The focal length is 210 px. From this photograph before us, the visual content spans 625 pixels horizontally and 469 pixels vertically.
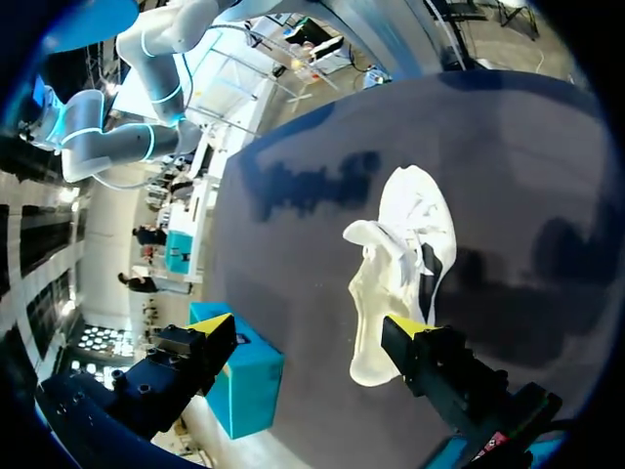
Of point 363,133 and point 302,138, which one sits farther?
point 302,138

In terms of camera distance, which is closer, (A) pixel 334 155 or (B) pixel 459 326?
(B) pixel 459 326

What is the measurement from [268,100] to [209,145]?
1358mm

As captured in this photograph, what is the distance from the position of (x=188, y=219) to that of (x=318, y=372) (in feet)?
5.296

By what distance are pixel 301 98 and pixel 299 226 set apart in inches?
84.77

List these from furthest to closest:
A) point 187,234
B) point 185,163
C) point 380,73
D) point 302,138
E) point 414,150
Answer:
point 185,163 > point 187,234 > point 380,73 > point 302,138 > point 414,150

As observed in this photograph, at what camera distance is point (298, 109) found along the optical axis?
6.336 ft

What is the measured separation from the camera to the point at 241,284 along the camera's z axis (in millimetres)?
608

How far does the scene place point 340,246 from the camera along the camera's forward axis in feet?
1.227

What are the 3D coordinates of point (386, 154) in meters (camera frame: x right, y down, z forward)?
(0.136, -0.151, 0.331)

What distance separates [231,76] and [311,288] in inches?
135.71

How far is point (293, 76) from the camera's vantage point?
2239 millimetres

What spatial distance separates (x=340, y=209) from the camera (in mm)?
387

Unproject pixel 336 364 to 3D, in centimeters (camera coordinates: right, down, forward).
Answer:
(4.8, 23.3, 33.2)

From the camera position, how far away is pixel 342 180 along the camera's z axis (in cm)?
39.5

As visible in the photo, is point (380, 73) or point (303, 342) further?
point (380, 73)

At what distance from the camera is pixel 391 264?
213 mm

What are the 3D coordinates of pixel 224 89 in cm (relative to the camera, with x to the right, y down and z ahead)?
(-141.3, -245.2, 250.1)

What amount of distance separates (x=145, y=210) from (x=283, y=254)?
5.943 metres

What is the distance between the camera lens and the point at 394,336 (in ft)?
0.283

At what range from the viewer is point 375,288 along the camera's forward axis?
220 mm

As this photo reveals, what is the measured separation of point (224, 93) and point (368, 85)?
2912 mm

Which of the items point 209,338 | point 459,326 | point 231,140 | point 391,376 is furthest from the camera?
point 231,140
